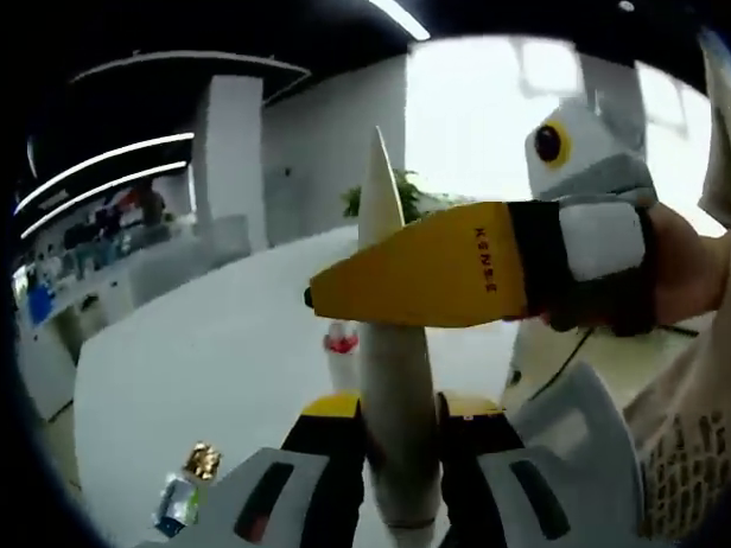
Given the surface at column 311, row 215 and the surface at column 233, row 400, the farther one from the lens is the surface at column 311, row 215.
In camera coordinates, the surface at column 373, row 112 has a depth of 7.3 feet.
Between the surface at column 407, row 437 and the surface at column 332, row 114, the greater distance from the camera belongs to the surface at column 332, row 114.
The distance from the camera to the surface at column 253, row 185 comes out to 8.4 feet.
